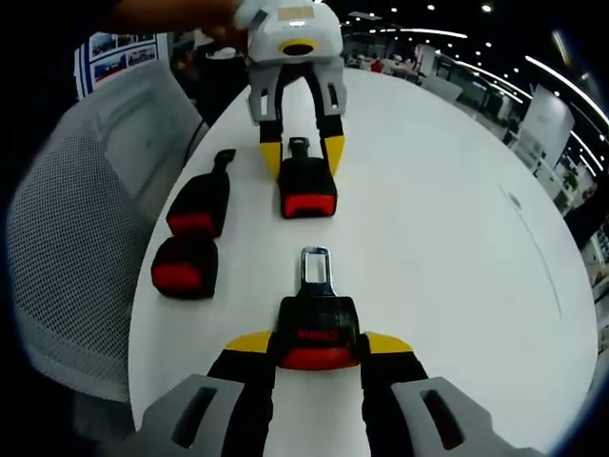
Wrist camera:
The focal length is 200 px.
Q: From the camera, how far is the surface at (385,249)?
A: Looks like 6.9 in.
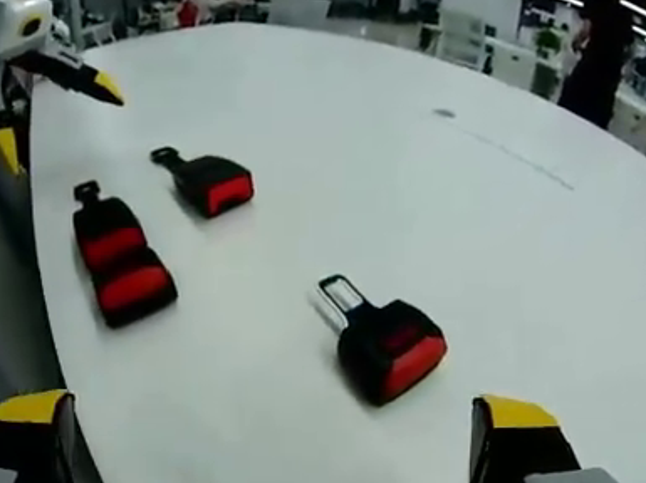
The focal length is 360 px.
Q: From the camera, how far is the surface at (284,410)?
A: Looks like 7.0 in.
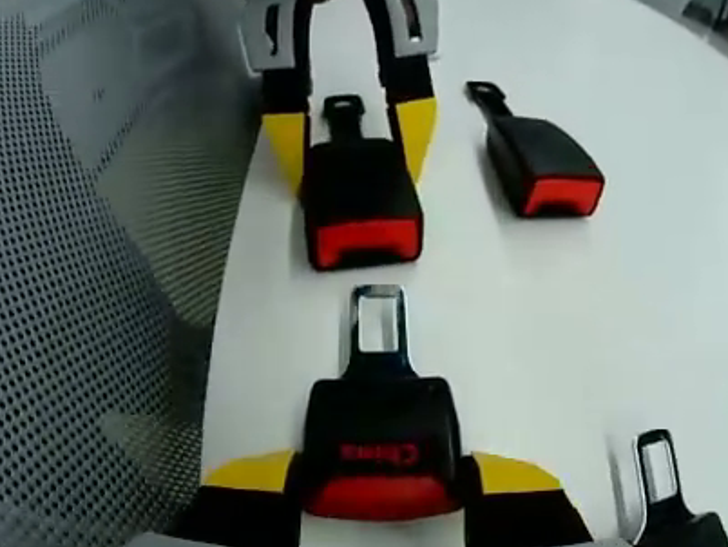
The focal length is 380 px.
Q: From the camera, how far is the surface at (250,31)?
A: Looks like 6.2 in.
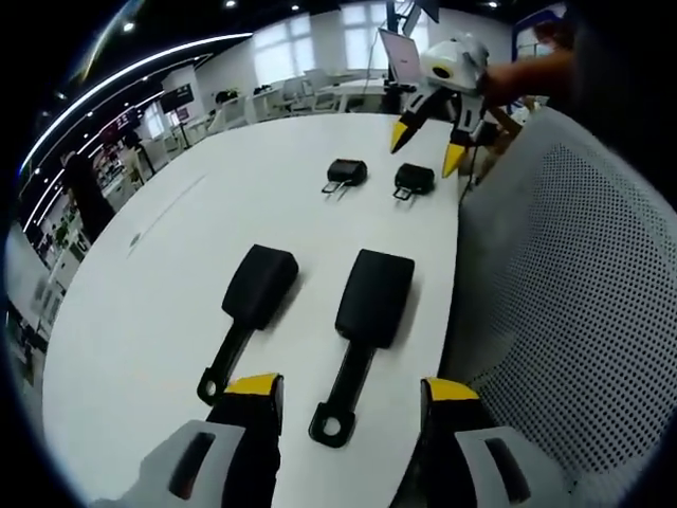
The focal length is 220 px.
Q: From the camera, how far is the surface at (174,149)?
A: Looks like 98.8 in.
